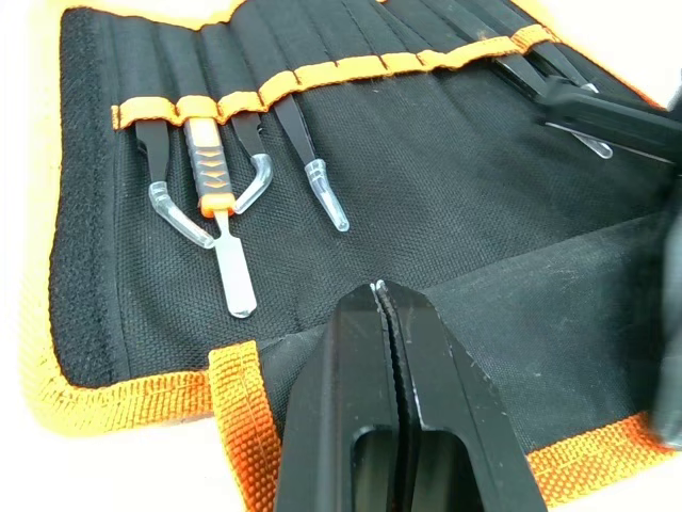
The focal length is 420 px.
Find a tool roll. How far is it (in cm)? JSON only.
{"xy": [480, 207], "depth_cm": 12.7}
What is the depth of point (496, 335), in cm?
9.9
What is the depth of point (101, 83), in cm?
14.1
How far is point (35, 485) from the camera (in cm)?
8.5
